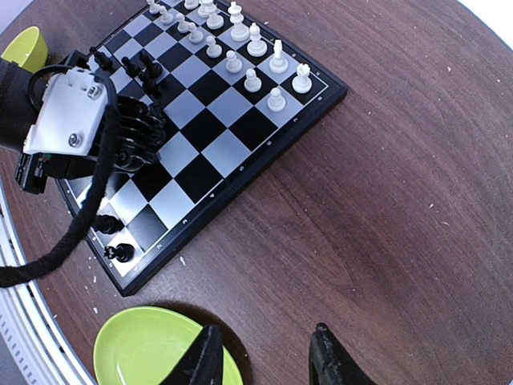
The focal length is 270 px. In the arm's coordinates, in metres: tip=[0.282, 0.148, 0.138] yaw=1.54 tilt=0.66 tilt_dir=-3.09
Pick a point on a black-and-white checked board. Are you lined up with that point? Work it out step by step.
Black-and-white checked board: pixel (227, 135)
Spot straight below the gripper: (274, 293)
Offset right in the picture: about -0.037 m
Offset up in the picture: about 0.134 m
Picture right, in the arm's axes = (cos(yaw), sin(yaw)) = (cos(1.54), sin(1.54)) = (0.031, 1.000)
Picture up, in the arm's axes = (-sin(yaw), cos(yaw)) = (-1.000, 0.031)
Move = offset right * picture right + offset up * picture up = -0.037 * (0.031, 1.000) + 0.134 * (-1.000, 0.031) = (-0.135, -0.033) m
New position = tip + move = (0.282, 0.148) + (-0.135, -0.033) = (0.147, 0.115) m
Distance to move = sqrt((-0.135)^2 + (-0.033)^2) = 0.139 m
Lined up (within 0.02 m)? 0.139 >= 0.02, so no
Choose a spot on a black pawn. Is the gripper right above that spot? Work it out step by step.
Black pawn: pixel (154, 68)
Spot straight below the gripper: (274, 293)
Offset right in the picture: about -0.116 m
Offset up in the picture: about 0.213 m
Picture right, in the arm's axes = (cos(yaw), sin(yaw)) = (cos(1.54), sin(1.54)) = (0.031, 1.000)
Picture up, in the arm's axes = (-sin(yaw), cos(yaw)) = (-1.000, 0.031)
Move = offset right * picture right + offset up * picture up = -0.116 * (0.031, 1.000) + 0.213 * (-1.000, 0.031) = (-0.217, -0.109) m
New position = tip + move = (0.282, 0.148) + (-0.217, -0.109) = (0.065, 0.039) m
Distance to move = sqrt((-0.217)^2 + (-0.109)^2) = 0.243 m
Lined up (within 0.02 m)? 0.243 >= 0.02, so no
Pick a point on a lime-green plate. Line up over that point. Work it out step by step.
Lime-green plate: pixel (145, 340)
Spot straight below the gripper: (274, 293)
Offset right in the picture: about -0.119 m
Offset up in the picture: about -0.052 m
Picture right, in the arm's axes = (cos(yaw), sin(yaw)) = (cos(1.54), sin(1.54)) = (0.031, 1.000)
Picture up, in the arm's axes = (-sin(yaw), cos(yaw)) = (-1.000, 0.031)
Move = offset right * picture right + offset up * picture up = -0.119 * (0.031, 1.000) + (-0.052) * (-1.000, 0.031) = (0.048, -0.121) m
New position = tip + move = (0.282, 0.148) + (0.048, -0.121) = (0.330, 0.027) m
Distance to move = sqrt(0.048^2 + (-0.121)^2) = 0.130 m
Lined up already (within 0.02 m)? 0.130 >= 0.02, so no
